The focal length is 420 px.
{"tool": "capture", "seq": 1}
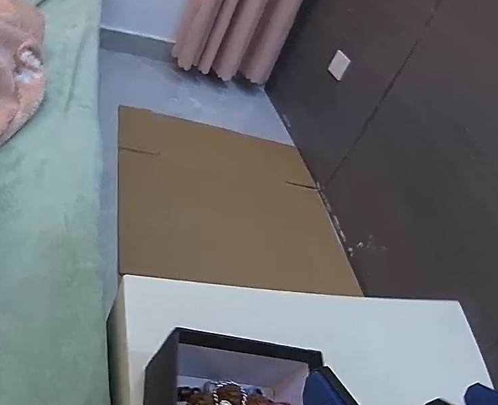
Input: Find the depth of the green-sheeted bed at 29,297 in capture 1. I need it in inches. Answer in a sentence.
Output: Looking through the camera, the green-sheeted bed at 29,297 in capture 1 is about 9.9 inches away.
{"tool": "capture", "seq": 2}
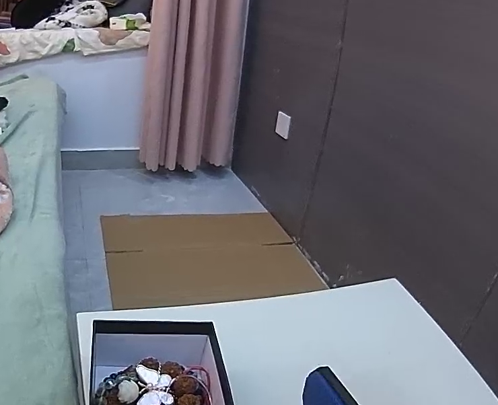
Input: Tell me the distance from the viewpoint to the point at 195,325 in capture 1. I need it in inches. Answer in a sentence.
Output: The estimated depth of the point at 195,325 in capture 1 from the camera is 11.8 inches.
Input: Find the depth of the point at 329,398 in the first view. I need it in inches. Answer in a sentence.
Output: The point at 329,398 in the first view has a depth from the camera of 3.8 inches.
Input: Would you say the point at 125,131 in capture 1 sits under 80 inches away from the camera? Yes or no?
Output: Yes
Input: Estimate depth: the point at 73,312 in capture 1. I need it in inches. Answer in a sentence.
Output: Relative to the camera, the point at 73,312 in capture 1 sits at a depth of 10.4 inches.
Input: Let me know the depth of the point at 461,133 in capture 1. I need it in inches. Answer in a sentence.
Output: Along the camera's viewing axis, the point at 461,133 in capture 1 is 37.0 inches out.
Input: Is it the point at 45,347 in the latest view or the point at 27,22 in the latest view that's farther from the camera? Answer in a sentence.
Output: Out of the point at 45,347 in the latest view and the point at 27,22 in the latest view, the one further from the camera is the point at 27,22 in the latest view.
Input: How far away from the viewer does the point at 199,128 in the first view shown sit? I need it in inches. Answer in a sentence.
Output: Measured from the camera, the point at 199,128 in the first view shown is 55.3 inches away.
